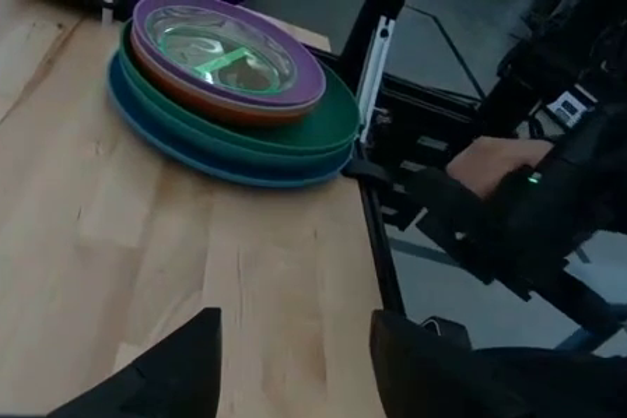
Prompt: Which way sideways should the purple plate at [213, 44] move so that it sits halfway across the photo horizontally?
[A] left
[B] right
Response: B

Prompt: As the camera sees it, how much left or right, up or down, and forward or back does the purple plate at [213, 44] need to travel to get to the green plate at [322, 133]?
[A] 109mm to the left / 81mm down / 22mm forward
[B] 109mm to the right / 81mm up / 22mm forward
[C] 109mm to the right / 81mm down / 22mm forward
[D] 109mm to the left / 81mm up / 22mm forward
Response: C

